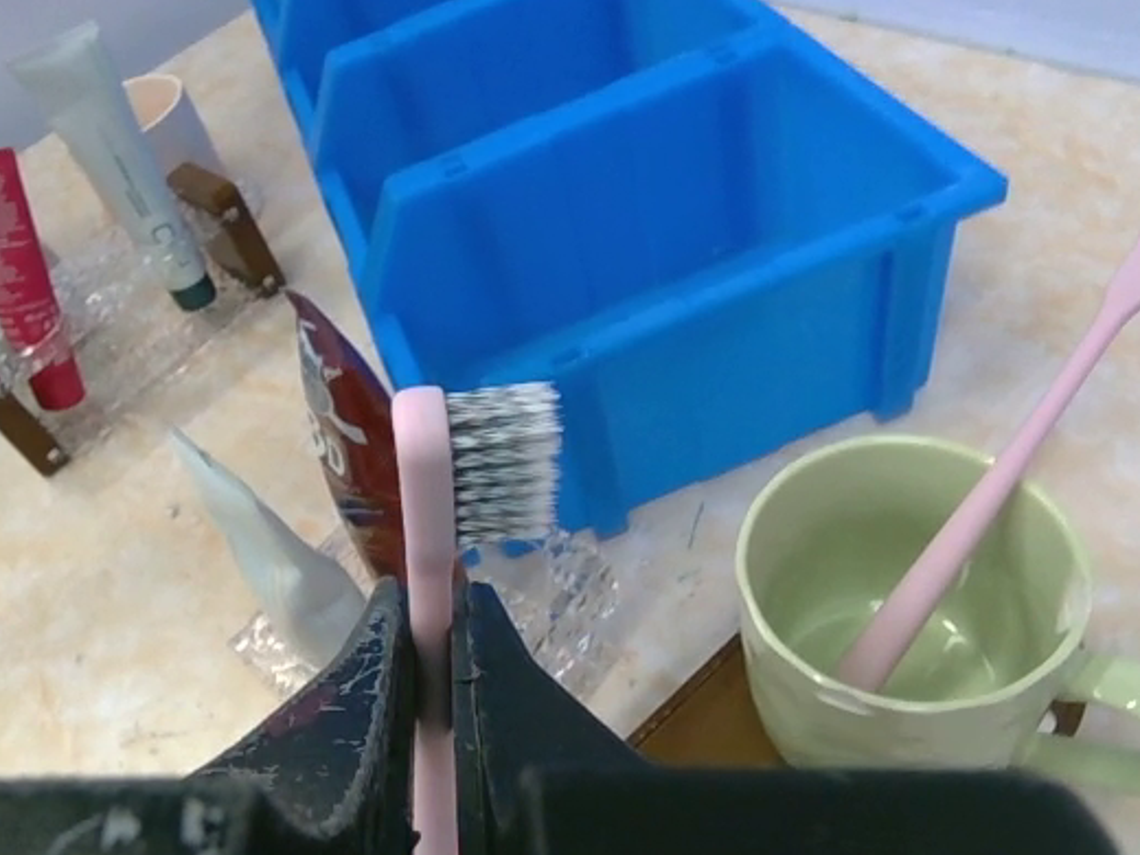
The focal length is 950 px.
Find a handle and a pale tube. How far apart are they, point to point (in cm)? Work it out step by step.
Handle: at (1112, 682), depth ≈ 22.7 cm
Pale tube: at (66, 77), depth ≈ 48.3 cm
Offset in the image plane ≈ 44.2 cm
Depth offset = 48.3 - 22.7 = 25.6 cm
Distance = √(offset in the image plane² + depth offset²) = √(44.2² + 25.6²) = 51.1 cm
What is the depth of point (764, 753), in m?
0.317
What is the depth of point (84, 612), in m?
0.477
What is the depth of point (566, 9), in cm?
54.7
